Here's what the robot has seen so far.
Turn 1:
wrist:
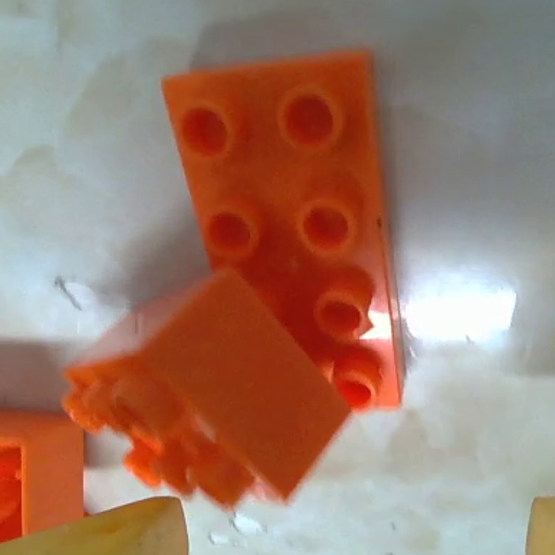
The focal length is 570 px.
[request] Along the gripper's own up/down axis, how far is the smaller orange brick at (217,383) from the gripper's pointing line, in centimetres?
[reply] up: 3 cm
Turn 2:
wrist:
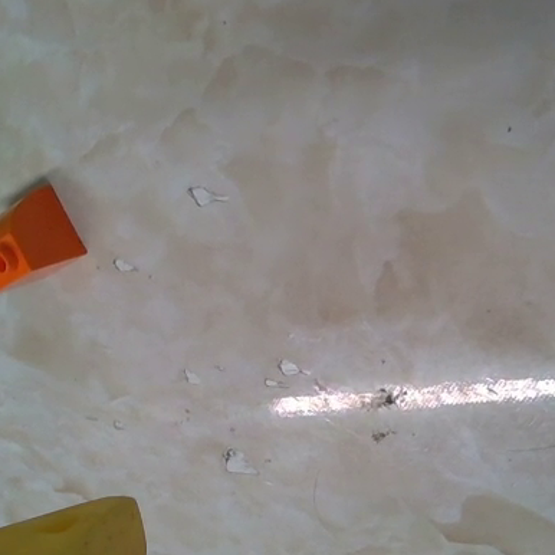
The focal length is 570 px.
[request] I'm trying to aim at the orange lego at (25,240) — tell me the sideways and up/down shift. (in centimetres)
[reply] left: 13 cm and up: 0 cm
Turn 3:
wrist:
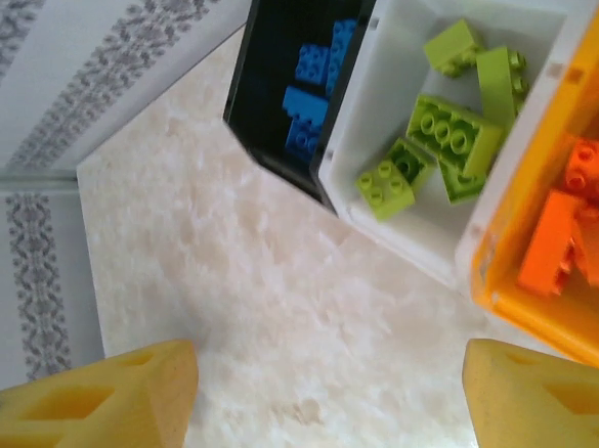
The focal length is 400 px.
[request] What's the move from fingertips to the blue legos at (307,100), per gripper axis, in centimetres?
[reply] left: 2 cm, up: 0 cm and forward: 28 cm
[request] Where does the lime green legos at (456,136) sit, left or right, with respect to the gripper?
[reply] right
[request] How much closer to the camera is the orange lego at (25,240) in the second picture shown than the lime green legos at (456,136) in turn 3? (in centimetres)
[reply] 4 cm
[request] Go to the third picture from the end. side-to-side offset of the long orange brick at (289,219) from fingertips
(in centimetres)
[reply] left: 1 cm
